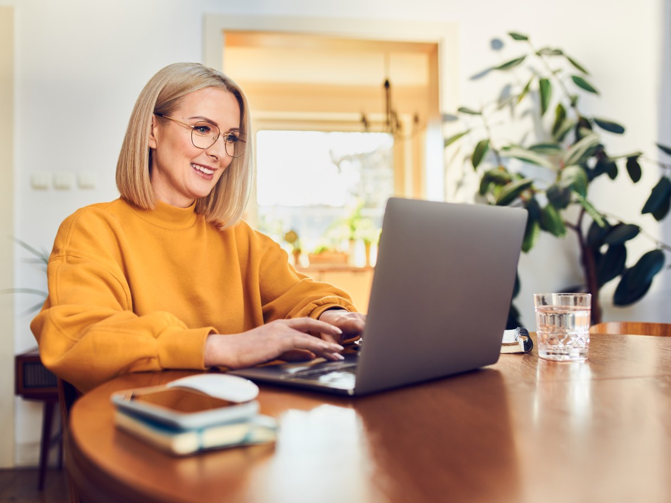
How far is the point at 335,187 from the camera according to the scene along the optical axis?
6.61 metres

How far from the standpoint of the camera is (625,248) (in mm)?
3104

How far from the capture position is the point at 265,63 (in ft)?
18.4

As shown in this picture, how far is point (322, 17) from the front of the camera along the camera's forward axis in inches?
132

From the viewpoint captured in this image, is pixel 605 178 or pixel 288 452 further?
pixel 605 178

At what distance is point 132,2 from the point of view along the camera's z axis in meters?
3.25

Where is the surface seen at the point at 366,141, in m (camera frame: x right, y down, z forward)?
(0.34, -1.20, 6.71)

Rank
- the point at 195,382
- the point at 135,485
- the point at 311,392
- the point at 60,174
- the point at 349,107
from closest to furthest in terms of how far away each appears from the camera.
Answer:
the point at 135,485 → the point at 195,382 → the point at 311,392 → the point at 60,174 → the point at 349,107

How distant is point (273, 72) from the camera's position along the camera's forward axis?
590 cm

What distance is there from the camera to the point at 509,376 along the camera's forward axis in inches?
36.9

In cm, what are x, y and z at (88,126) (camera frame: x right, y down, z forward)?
(-127, -65, 318)

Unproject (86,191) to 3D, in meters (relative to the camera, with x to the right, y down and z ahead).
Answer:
(-1.27, -0.30, 3.15)

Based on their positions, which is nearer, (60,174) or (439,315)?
(439,315)

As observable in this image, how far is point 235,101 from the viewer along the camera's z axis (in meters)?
1.52

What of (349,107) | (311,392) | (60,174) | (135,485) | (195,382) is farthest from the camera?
(349,107)

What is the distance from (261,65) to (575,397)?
5.31 m

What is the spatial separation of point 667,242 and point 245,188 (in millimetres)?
2782

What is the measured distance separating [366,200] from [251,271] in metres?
5.14

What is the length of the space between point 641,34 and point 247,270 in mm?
3095

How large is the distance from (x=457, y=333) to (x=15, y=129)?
2962mm

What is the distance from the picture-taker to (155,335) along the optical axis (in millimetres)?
930

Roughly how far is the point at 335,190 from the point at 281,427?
602 cm

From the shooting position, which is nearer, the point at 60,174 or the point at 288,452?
the point at 288,452
